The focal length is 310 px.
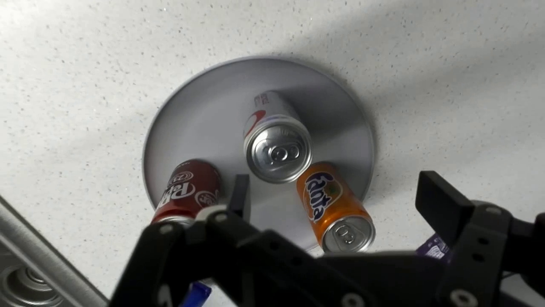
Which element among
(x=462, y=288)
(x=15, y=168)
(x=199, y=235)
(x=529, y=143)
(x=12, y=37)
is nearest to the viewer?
(x=462, y=288)

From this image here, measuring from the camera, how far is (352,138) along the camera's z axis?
36.2 cm

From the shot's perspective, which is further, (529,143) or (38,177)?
(529,143)

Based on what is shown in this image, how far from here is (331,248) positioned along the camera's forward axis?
11.55 inches

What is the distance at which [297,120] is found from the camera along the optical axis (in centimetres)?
24.5

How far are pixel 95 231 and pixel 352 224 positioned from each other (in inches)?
12.24

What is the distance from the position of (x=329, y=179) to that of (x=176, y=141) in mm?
173

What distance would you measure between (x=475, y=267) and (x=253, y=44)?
0.279 m

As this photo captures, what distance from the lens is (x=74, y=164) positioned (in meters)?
0.344

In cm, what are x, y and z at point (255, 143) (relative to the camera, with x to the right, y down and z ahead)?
(-1.6, -0.5, 24.4)

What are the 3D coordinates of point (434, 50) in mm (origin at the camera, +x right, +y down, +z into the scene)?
(173, -107, 337)

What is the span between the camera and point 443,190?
13.3 cm

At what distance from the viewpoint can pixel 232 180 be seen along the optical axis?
1.218ft

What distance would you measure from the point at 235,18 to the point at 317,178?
185 millimetres

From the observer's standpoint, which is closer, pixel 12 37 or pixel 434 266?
pixel 434 266

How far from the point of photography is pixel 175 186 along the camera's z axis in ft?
0.994

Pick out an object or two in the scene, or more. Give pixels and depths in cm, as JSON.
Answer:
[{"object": "Dr Pepper can", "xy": [187, 187], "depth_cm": 29.8}, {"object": "round grey plate", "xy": [199, 123], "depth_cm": 33.7}, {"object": "Fanta can", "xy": [330, 200], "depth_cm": 30.5}]

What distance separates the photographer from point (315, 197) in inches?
12.63
